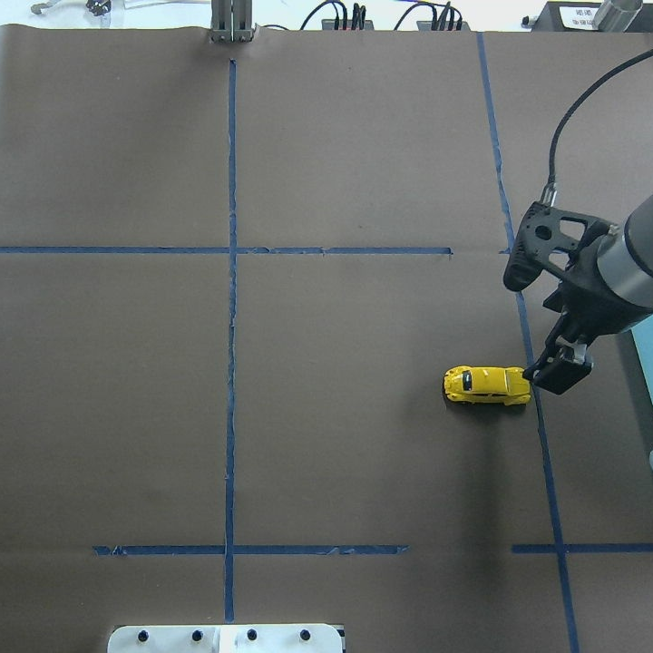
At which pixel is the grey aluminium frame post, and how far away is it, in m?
(231, 21), 0.991 m
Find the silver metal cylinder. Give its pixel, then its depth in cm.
(611, 15), 107.9 cm
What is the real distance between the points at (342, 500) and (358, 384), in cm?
14.8
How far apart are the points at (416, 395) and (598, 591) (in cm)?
30.3
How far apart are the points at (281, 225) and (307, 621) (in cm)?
51.7
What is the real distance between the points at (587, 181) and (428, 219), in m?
0.248
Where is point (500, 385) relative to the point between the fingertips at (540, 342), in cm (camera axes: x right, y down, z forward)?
-0.6, 5.7, 9.7
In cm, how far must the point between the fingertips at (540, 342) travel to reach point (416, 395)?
18.0
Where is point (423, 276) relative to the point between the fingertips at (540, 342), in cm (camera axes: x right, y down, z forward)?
-7.5, -8.8, 19.4
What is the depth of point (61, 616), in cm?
73.0
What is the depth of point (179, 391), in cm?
82.5
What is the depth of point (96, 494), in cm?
77.8
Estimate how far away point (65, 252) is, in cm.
89.4
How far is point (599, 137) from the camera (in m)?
0.975
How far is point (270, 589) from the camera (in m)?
0.739
